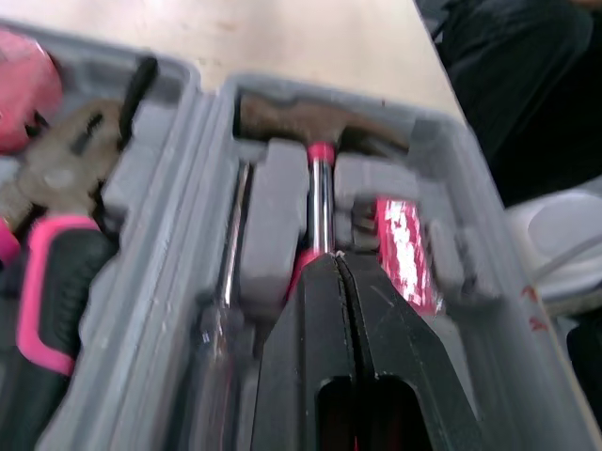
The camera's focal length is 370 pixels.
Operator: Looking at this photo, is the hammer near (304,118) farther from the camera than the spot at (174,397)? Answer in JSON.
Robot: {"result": true}
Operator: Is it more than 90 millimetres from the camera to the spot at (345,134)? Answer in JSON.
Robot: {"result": true}
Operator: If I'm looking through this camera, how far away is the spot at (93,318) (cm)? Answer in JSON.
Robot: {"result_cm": 9.0}
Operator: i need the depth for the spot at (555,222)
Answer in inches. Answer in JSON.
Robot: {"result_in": 10.5}
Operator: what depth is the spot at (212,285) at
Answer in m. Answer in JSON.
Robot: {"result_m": 0.104}
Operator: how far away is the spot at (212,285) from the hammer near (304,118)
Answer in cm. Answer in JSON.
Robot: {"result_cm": 8.7}
